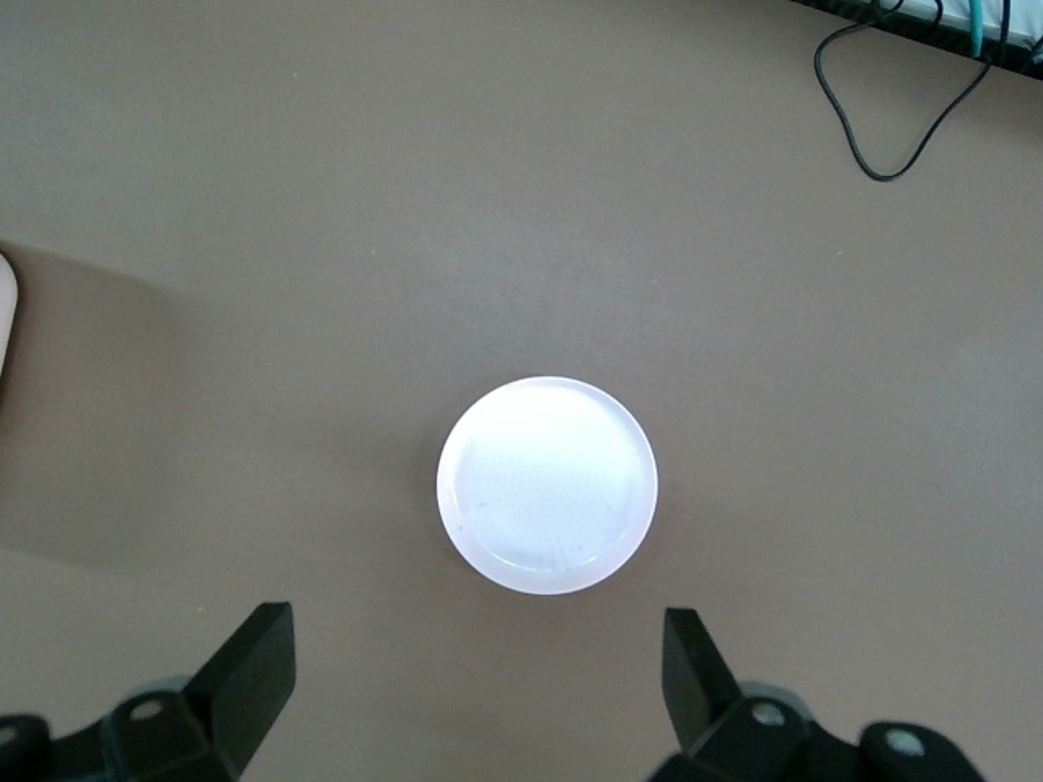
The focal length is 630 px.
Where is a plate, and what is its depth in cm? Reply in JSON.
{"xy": [548, 481], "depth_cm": 54.1}
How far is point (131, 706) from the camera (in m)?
0.106
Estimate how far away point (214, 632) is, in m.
0.556
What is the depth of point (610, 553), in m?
0.541
